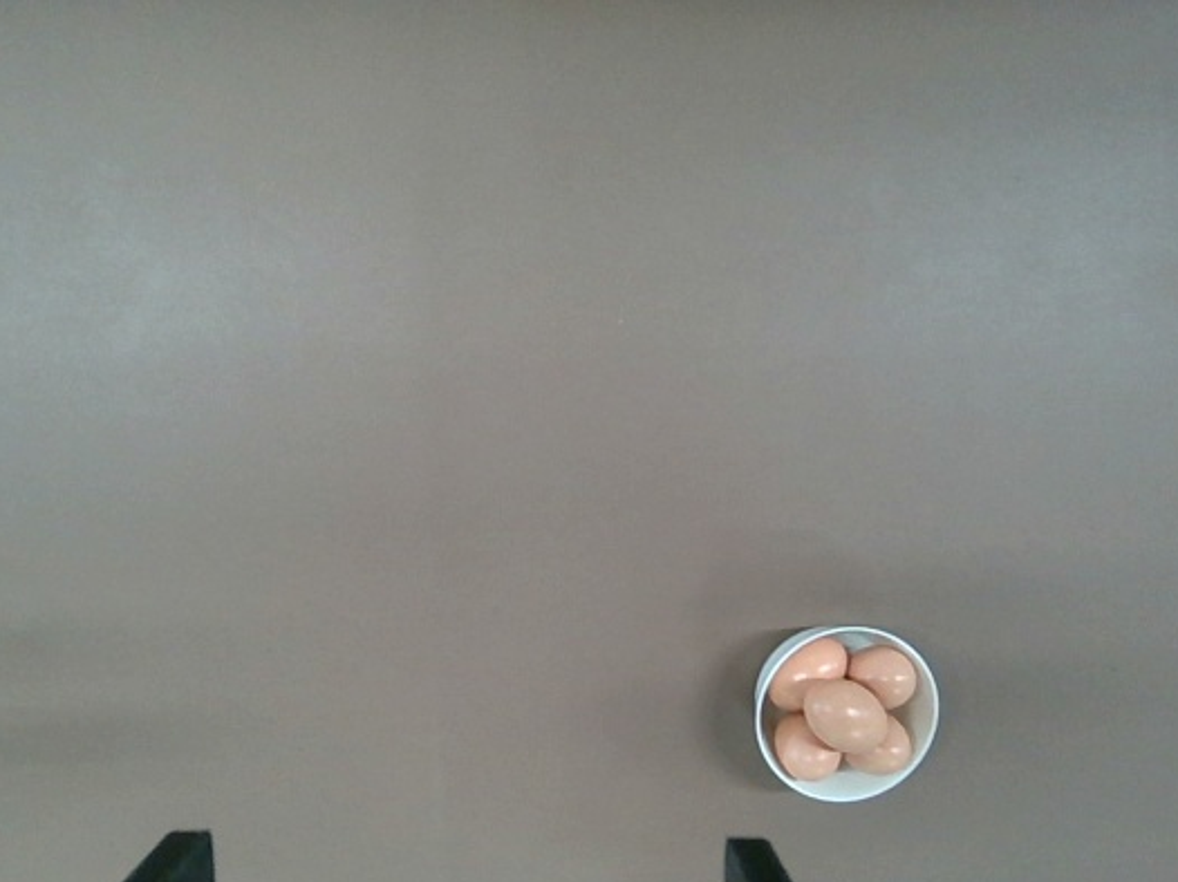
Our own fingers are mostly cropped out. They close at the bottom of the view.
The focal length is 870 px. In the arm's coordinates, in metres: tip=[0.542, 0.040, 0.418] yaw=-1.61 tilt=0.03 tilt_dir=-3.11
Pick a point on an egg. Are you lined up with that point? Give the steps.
Egg: pixel (820, 659)
Going straight down, the gripper lands at: (510, 541)
Error right in the picture ≈ 0.198 m
Error up in the picture ≈ -0.074 m
Picture right, in the arm's axes = (cos(yaw), sin(yaw)) = (cos(-1.61), sin(-1.61)) = (-0.039, -0.999)
Picture up, in the arm's axes = (-sin(yaw), cos(yaw)) = (0.999, -0.039)
Move = error right × picture right + error up × picture up = 0.198 × (-0.039, -0.999) + (-0.074) × (0.999, -0.039) = (-0.082, -0.195) m
Goal = tip + move = (0.542, 0.040) + (-0.082, -0.195) = (0.460, -0.155) m
Distance to move = √((-0.082)² + (-0.195)²) = 0.212 m
Lined up (within 0.02 m)? 0.212 ≥ 0.02, so no
